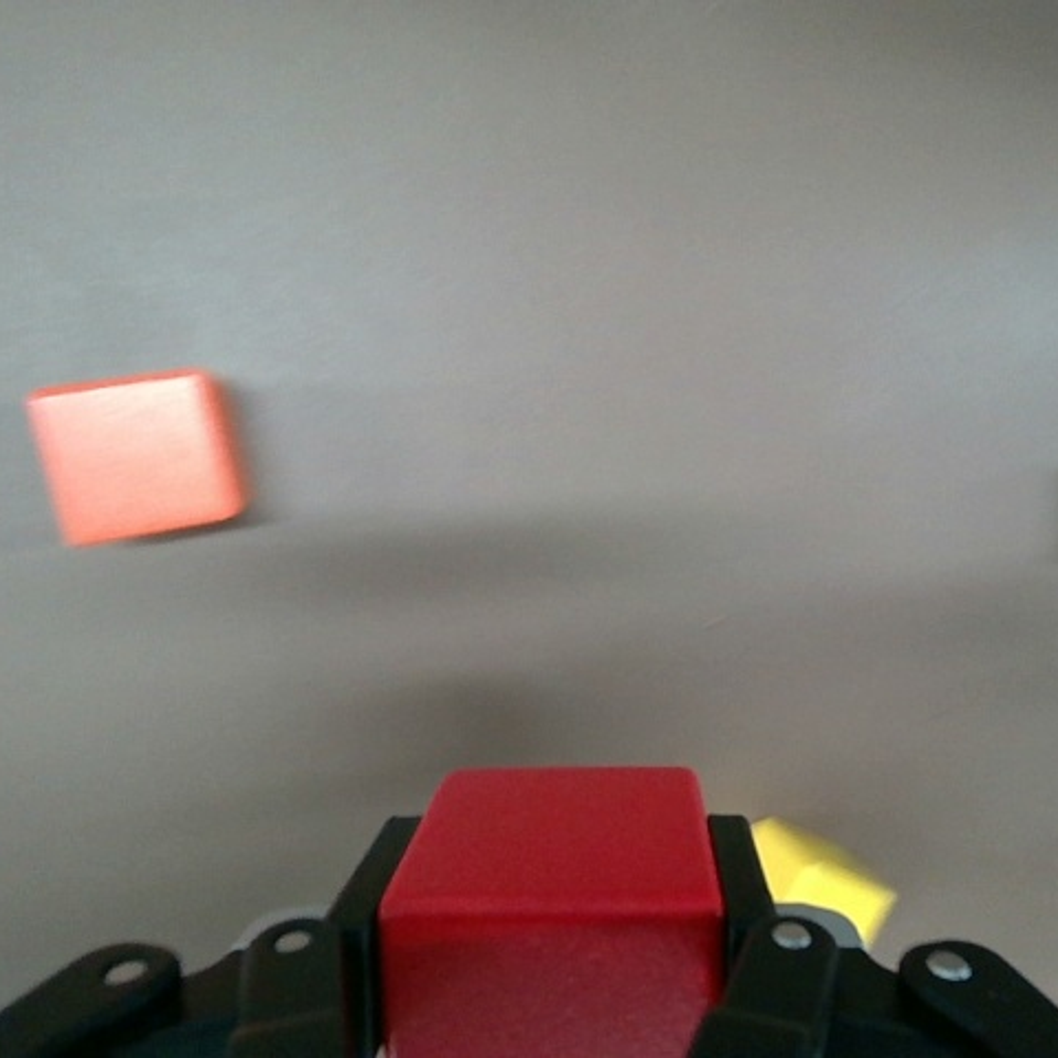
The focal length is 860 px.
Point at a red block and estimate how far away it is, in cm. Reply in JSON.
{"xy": [543, 884], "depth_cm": 11.7}
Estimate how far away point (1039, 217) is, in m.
0.429
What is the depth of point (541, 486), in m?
0.363
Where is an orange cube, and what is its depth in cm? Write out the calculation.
Pixel: (135, 457)
Endpoints: (43, 471), (248, 443)
Size in pixels = √((248 − 43)² + (471 − 443)²) = 207 px
Real size ≈ 7.1 cm
Depth = focal length × real size / size in pixels = 860 × 7.1 / 207 = 29.5 cm
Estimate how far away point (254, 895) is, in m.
0.344
